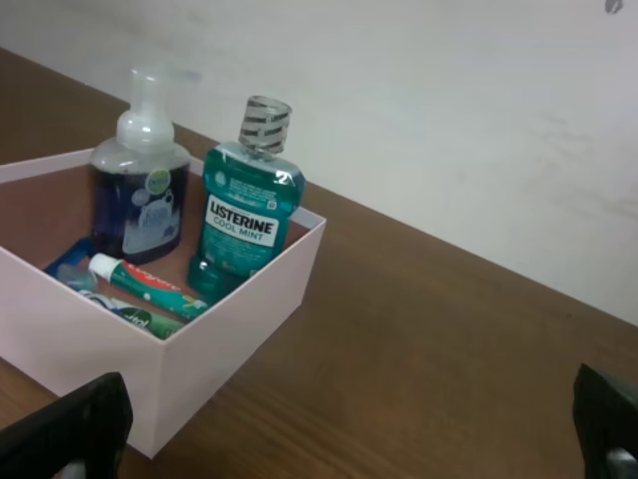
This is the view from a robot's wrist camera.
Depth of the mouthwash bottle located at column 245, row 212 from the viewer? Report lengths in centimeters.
Looks like 32.6 centimeters.

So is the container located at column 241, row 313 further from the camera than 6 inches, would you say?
Yes

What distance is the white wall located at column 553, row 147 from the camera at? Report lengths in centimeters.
Around 52.3 centimeters.

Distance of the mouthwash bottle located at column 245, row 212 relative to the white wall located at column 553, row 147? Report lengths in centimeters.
Somewhere around 41.1 centimeters.

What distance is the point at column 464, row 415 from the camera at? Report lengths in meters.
Approximately 0.339 meters.

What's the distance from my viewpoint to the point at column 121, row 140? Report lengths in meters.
Around 0.339 meters.

